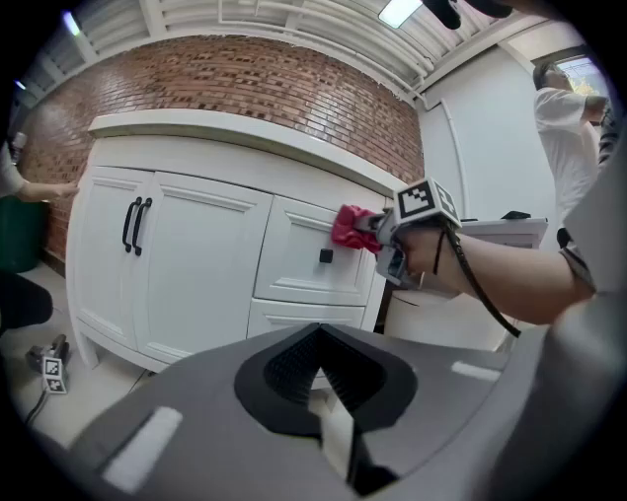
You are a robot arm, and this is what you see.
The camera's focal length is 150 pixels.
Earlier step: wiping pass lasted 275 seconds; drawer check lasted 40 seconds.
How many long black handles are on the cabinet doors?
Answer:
Two handles
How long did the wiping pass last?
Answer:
The wiping pass lasted 275 seconds.
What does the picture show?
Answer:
A fisheye view of a white cabinet against a brick wall, with an arm using a marker-tagged gripper to hold something red against its front.
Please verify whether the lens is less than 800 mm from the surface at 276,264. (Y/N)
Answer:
Y.
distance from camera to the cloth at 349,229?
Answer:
Around 326 mm.
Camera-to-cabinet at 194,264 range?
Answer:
Around 255 mm.
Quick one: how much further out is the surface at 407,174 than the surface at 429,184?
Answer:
Around 877 mm.
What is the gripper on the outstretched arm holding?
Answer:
A pinkish-red cloth
